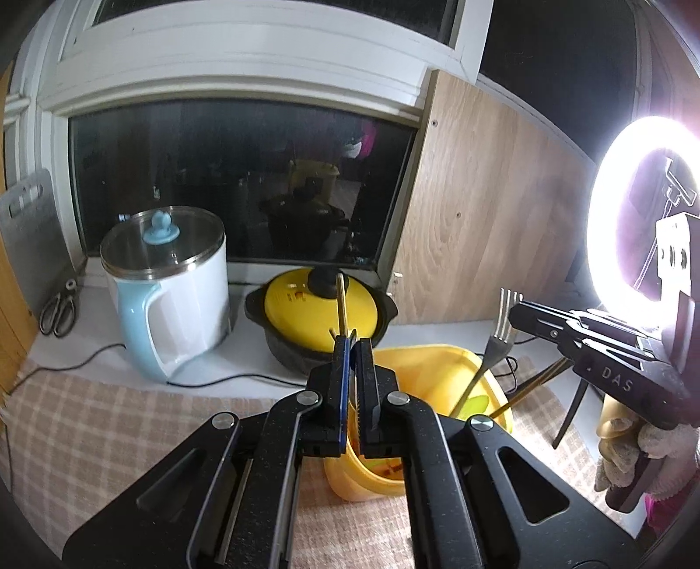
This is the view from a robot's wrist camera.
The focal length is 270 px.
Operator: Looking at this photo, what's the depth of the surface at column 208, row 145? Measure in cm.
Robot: It's about 33.8 cm away.
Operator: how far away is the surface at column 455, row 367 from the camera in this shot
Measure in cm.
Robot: That's 22.9 cm.
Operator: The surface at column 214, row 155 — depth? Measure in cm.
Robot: 34.9 cm.
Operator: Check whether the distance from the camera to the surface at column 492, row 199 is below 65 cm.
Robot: yes
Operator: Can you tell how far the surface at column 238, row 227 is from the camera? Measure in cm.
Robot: Its depth is about 43.2 cm.
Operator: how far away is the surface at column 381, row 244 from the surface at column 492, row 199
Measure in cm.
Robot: About 22.7 cm.
